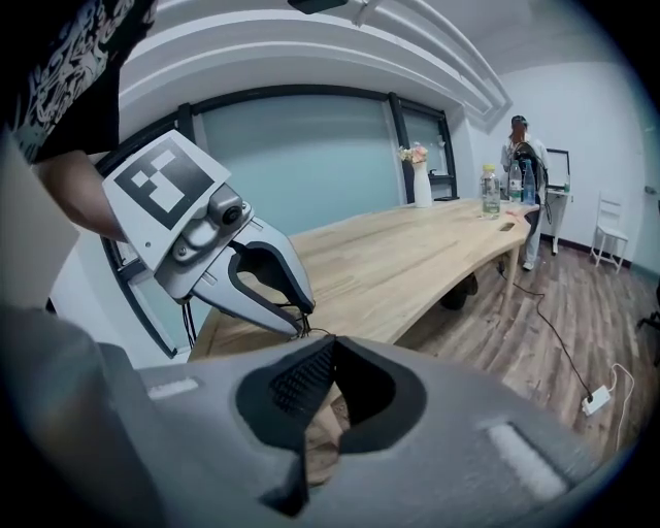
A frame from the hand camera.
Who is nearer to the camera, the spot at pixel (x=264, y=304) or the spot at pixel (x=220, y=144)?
the spot at pixel (x=264, y=304)
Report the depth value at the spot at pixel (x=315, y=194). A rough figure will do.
around 111 centimeters
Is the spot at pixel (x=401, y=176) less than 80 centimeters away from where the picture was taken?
no
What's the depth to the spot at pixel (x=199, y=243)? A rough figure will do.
around 10 centimeters
